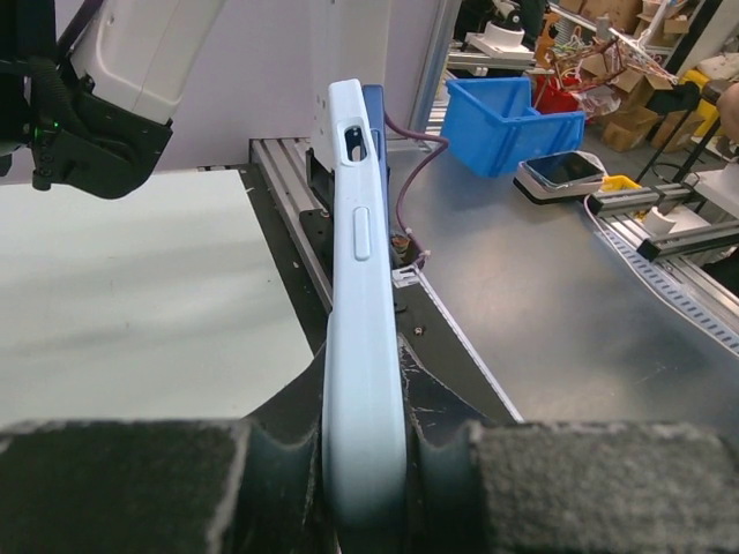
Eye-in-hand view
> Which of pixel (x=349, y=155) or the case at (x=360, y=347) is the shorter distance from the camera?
the case at (x=360, y=347)
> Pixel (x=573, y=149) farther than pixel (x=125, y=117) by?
around 22.2 inches
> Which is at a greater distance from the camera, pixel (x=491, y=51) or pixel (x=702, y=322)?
pixel (x=491, y=51)
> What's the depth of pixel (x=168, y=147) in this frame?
around 27.3 inches
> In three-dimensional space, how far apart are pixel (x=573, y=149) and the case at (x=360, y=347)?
around 35.0 inches
